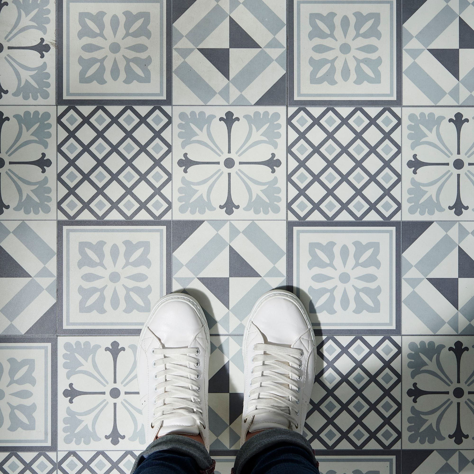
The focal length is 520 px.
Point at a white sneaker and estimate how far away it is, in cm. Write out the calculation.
Pixel: (175, 368)
Edge pixels: (174, 294), (175, 432)
Apparent span = sqrt((175 - 174)^2 + (432 - 294)^2) = 138 px
True span ≈ 21.5 cm
Depth = focal length * true span / apparent span = 520 * 21.5 / 138 = 81.0 cm
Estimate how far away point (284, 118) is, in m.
0.81
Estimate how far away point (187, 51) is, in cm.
80.9
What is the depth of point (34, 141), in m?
0.82
